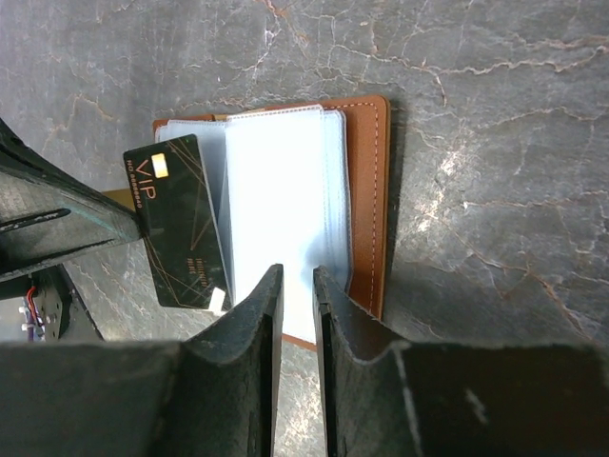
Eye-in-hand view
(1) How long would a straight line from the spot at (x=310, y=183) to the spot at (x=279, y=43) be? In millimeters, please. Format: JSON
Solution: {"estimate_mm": 68}
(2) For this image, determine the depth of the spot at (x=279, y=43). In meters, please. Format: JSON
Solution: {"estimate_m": 0.163}
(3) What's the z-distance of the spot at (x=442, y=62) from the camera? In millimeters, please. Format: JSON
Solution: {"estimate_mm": 119}
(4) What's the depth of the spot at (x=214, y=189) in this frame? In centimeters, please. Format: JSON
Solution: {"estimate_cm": 18.3}
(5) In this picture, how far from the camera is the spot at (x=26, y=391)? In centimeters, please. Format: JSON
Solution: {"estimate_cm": 3.1}
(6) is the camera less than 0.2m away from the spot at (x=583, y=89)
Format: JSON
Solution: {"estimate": true}
